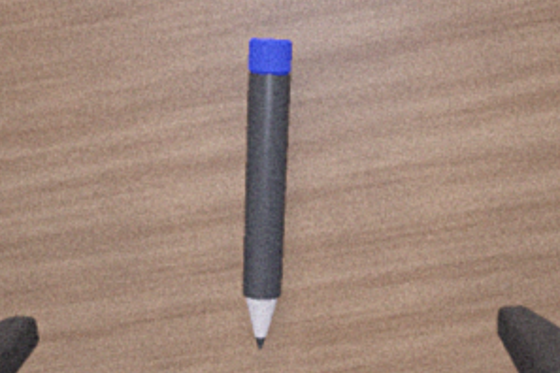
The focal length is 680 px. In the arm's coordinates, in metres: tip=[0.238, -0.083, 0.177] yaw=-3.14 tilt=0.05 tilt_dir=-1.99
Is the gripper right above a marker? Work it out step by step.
Marker: at (266, 178)
Spot straight below the gripper: (280, 189)
Gap right in the image ≈ -0.005 m
Gap up in the image ≈ 0.005 m
Image right, in the arm's axes = (cos(yaw), sin(yaw)) = (cos(-3.14), sin(-3.14)) = (-1.000, -0.002)
Image up, in the arm's axes = (-sin(yaw), cos(yaw)) = (0.002, -1.000)
Move = gap right · image right + gap up · image up = -0.005 · (-1.000, -0.002) + 0.005 · (0.002, -1.000) = (0.005, -0.005) m
Target = tip + move = (0.238, -0.083) + (0.005, -0.005) = (0.243, -0.088) m
Distance to move = √(0.005² + (-0.005)²) = 0.007 m
Lined up (within 0.02 m)? 0.007 < 0.02, so yes
